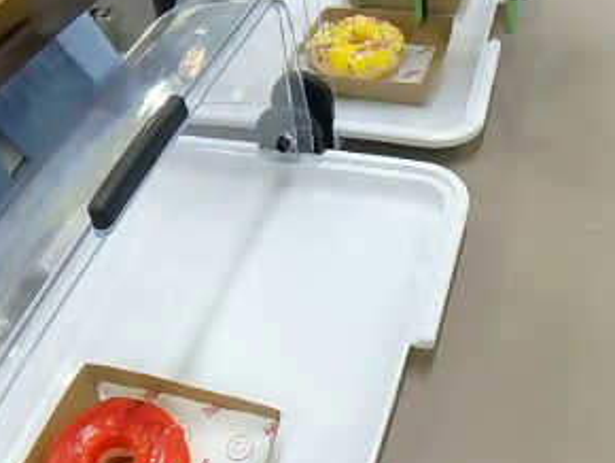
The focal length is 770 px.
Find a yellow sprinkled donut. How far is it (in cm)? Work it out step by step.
Location: (357, 45)
Edge pixels: (312, 47), (403, 47)
Span in pixels = 403 - 312 = 91 px
Physical span ≈ 9.0 cm
Distance from the camera = focal length · physical span / span in pixels = 770 · 9.0 / 91 = 76.2 cm
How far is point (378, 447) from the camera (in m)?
0.456
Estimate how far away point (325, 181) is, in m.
0.625
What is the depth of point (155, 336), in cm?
54.1
